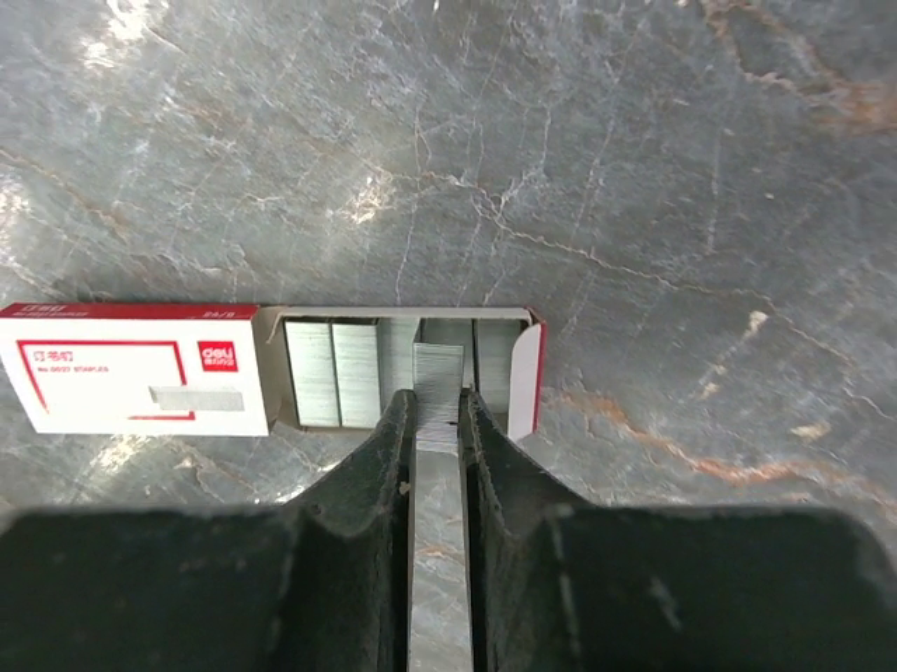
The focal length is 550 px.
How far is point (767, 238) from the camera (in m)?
0.139
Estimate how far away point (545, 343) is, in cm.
15.8
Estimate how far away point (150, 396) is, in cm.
15.2
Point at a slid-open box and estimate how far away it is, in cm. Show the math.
Position in the image: (213, 370)
Opposite edges: (272, 423), (273, 307)
Apparent size = sqrt((273 - 272)**2 + (423 - 307)**2) = 116 px
Real size ~ 3.4 cm
Distance = focal length * real size / apparent size = 550 * 3.4 / 116 = 16.1 cm
